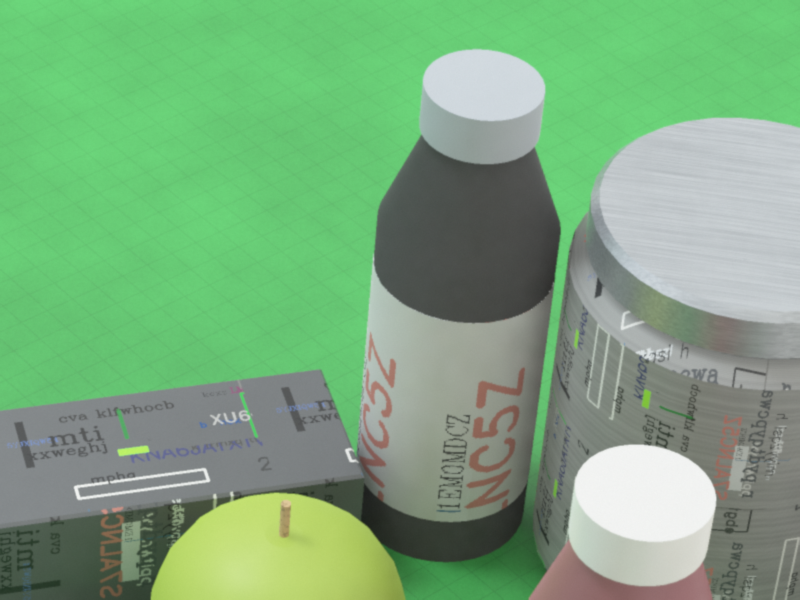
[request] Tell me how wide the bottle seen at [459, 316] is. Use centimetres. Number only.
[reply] 4.6
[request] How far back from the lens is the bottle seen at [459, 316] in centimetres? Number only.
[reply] 77.2
